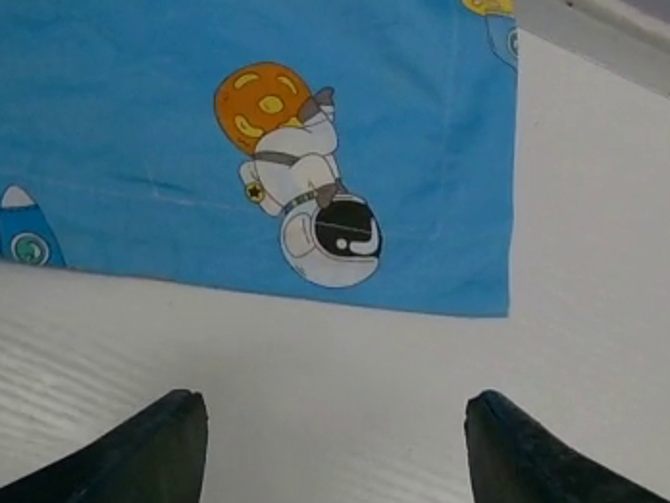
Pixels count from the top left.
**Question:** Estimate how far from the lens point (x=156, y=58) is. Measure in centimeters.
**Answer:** Looks like 26.6 centimetres.

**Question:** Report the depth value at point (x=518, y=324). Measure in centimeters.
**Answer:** 27.2 centimetres.

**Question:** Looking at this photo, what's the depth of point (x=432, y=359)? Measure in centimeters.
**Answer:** Looks like 26.3 centimetres.

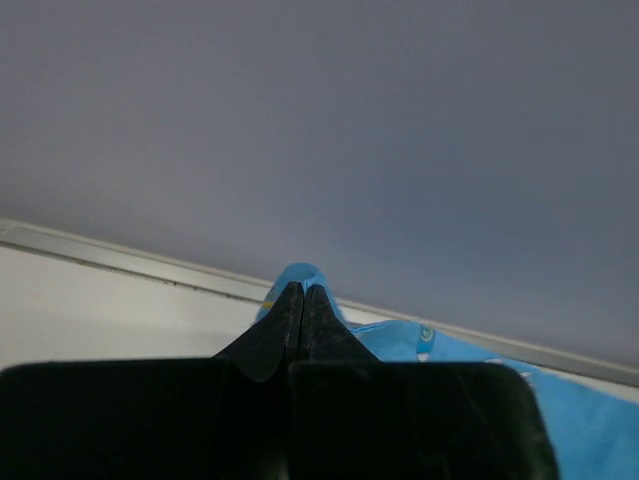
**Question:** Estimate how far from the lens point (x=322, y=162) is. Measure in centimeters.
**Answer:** Looks like 34.2 centimetres.

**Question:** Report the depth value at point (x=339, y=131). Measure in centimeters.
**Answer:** 31.2 centimetres.

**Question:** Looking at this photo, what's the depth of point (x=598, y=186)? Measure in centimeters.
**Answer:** Looks like 33.6 centimetres.

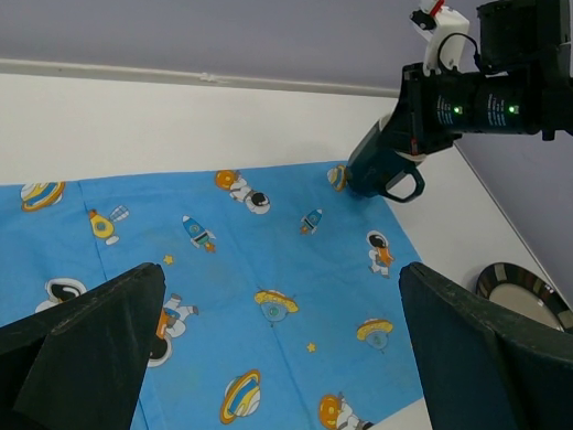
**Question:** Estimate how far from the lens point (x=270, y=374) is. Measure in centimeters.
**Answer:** Looks like 45.0 centimetres.

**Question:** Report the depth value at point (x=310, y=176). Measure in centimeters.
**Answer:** 64.9 centimetres.

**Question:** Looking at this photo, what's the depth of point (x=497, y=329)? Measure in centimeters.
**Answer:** Looks like 8.4 centimetres.

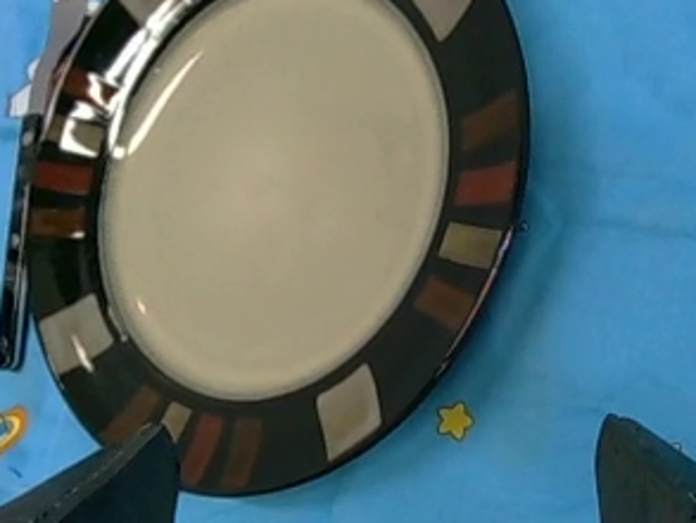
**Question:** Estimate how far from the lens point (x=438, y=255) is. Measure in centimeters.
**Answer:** Looks like 29.4 centimetres.

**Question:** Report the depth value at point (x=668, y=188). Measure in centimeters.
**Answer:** 27.1 centimetres.

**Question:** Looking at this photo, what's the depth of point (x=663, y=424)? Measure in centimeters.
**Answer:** Looks like 25.8 centimetres.

